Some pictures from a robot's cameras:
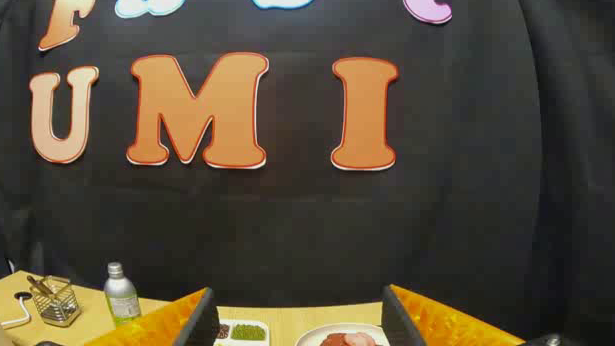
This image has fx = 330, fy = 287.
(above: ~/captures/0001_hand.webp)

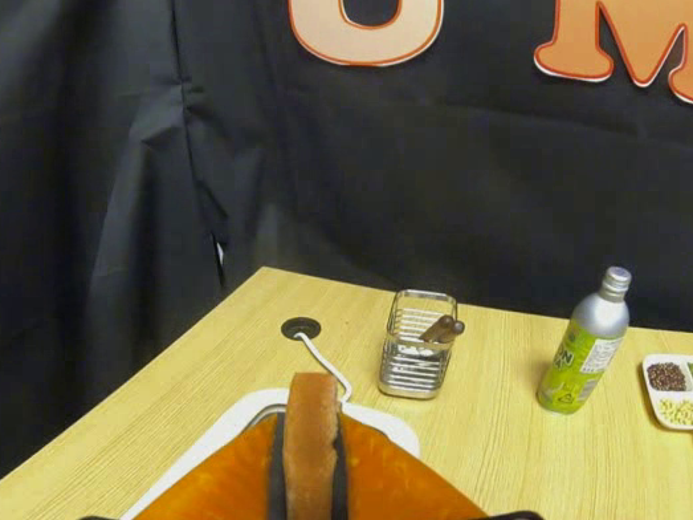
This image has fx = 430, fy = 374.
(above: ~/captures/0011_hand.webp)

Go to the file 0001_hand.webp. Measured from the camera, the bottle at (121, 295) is 46.4 cm away.
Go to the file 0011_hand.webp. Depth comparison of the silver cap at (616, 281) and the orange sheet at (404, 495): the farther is the silver cap.
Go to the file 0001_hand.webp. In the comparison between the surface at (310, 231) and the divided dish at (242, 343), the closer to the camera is the divided dish at (242, 343).
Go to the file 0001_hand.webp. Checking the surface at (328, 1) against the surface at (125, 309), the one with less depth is the surface at (125, 309).
